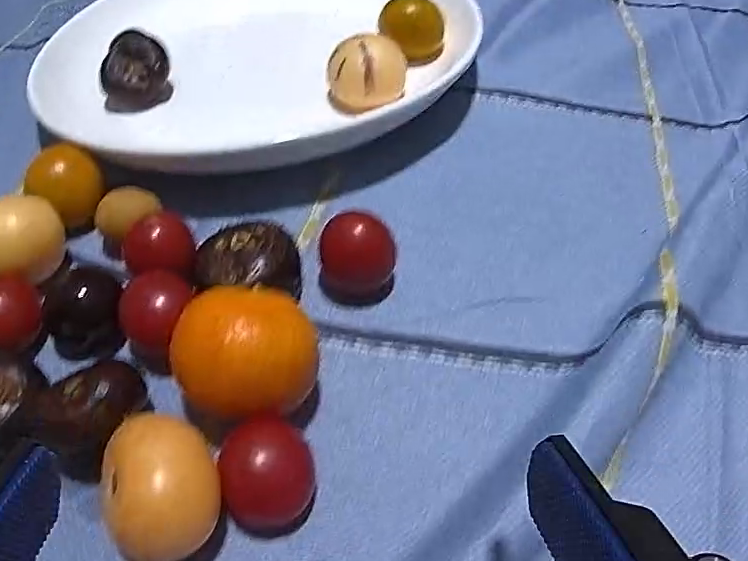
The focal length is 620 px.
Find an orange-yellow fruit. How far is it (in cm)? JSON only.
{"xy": [244, 349], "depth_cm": 17.3}
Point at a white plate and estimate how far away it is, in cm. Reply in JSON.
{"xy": [250, 28], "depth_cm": 37.5}
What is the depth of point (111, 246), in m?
0.251
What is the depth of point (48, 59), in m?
0.331
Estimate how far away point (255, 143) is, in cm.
23.8
